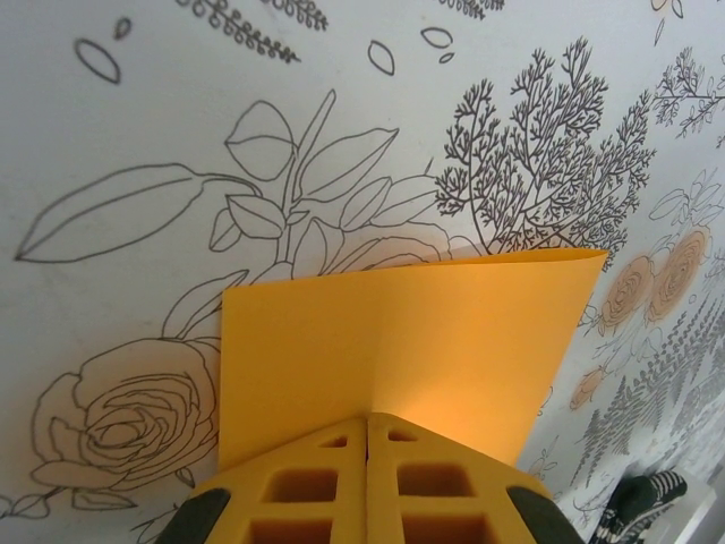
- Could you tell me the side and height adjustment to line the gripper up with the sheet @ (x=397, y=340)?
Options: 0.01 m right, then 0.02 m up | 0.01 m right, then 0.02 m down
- 0.01 m right, then 0.02 m up
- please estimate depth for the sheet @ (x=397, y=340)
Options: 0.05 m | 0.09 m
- 0.09 m
